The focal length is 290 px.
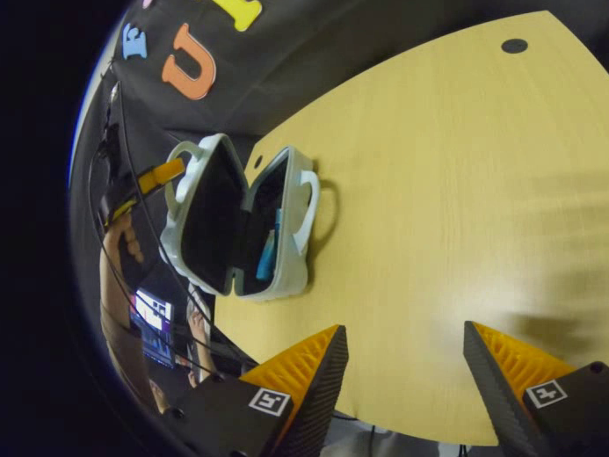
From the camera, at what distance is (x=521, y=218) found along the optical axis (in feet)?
0.773

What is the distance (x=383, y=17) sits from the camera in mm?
447

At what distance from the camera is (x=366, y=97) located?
21.92 inches

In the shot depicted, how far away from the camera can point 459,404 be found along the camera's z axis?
0.729 feet

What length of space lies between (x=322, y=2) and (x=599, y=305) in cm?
78.8

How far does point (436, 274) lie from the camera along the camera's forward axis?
0.305 metres

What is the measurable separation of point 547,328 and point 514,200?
171mm

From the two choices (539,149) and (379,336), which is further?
(379,336)

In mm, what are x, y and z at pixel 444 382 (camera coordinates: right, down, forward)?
(140, 211, 249)

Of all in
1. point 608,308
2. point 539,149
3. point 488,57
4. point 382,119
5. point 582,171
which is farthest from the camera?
point 382,119

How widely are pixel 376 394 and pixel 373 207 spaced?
12.75 inches

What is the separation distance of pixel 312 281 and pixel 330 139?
1.160 feet

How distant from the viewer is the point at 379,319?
355mm

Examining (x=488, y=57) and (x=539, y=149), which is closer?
(x=539, y=149)

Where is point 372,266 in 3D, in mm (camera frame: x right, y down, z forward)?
(96, 64, 394)

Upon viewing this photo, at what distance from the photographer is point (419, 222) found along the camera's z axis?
0.349 m

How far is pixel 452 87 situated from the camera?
363 mm
